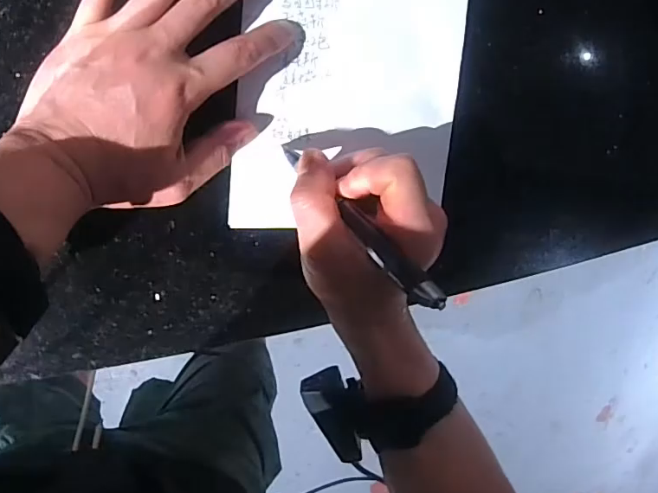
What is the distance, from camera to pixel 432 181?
36.4 cm

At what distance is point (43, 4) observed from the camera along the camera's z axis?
9.73 inches

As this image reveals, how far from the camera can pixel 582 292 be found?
1.60 m

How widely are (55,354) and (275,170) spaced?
0.19m

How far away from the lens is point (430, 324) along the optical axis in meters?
1.48

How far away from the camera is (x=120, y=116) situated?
241mm

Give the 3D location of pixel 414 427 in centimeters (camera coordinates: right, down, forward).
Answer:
(5.6, 11.7, 32.9)

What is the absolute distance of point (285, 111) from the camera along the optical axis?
1.035 feet

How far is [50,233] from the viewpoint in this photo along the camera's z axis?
0.22m

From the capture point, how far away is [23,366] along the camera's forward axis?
306 millimetres

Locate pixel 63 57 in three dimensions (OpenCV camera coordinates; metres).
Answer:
(-0.139, -0.100, 0.242)

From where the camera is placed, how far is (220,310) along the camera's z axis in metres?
0.34

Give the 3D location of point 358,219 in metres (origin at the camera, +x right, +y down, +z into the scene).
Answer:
(0.016, -0.015, 0.285)

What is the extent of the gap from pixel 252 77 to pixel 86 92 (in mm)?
101

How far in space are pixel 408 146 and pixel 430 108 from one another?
3.1cm

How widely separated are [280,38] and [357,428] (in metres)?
0.26

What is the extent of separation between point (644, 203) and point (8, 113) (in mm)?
526
